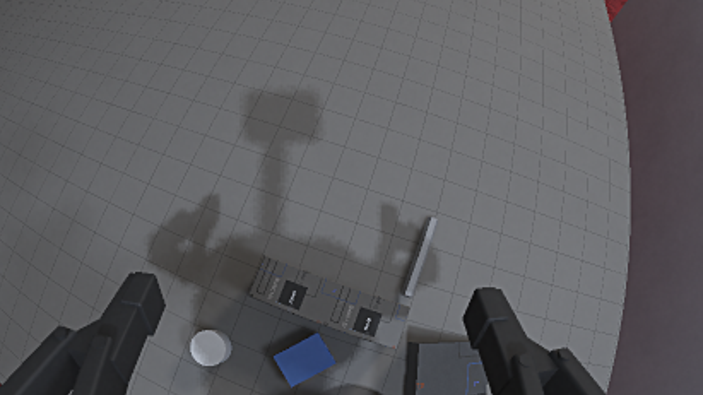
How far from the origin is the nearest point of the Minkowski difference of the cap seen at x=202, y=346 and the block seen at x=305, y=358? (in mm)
34 mm

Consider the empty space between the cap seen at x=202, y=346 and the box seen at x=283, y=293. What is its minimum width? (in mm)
38 mm

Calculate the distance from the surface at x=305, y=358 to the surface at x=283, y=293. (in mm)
54 mm

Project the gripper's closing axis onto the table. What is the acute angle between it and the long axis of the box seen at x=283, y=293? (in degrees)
18°

